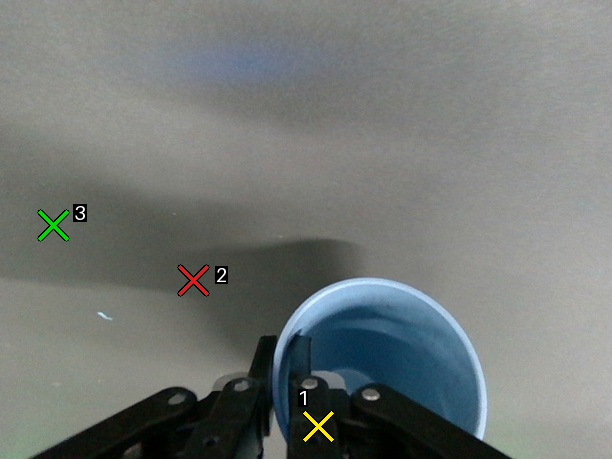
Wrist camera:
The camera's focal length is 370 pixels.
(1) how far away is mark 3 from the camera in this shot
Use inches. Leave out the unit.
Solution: 6.4
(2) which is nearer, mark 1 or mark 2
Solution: mark 1
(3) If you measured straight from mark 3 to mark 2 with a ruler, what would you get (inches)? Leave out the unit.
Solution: 2.6
